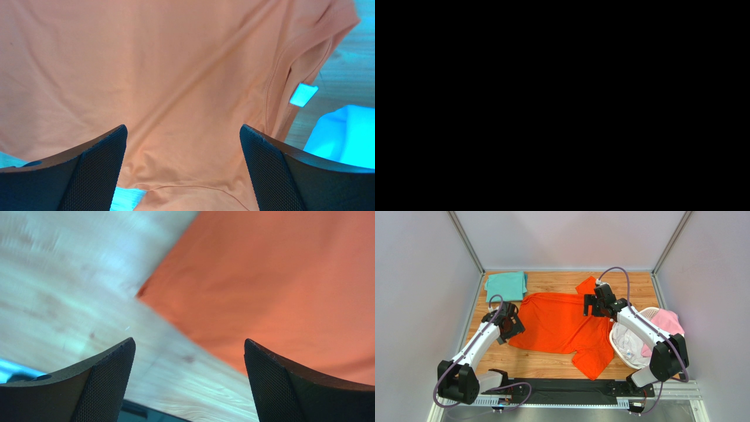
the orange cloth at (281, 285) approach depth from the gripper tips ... 9.8cm
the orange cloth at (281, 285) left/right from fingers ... Right by 11.2cm
